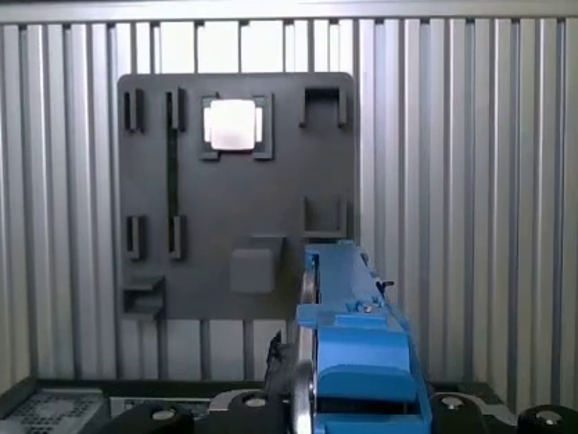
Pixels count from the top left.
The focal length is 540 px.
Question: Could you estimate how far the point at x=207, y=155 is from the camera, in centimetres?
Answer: It's roughly 46.7 centimetres from the lens.

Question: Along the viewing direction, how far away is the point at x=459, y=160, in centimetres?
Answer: Around 47.6 centimetres.

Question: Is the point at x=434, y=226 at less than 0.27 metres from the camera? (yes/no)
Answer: No

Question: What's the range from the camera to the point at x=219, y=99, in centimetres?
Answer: About 46.7 centimetres from the camera.

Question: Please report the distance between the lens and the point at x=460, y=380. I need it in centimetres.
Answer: About 49.1 centimetres.

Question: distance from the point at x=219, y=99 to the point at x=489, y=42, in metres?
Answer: Close to 0.243 metres.

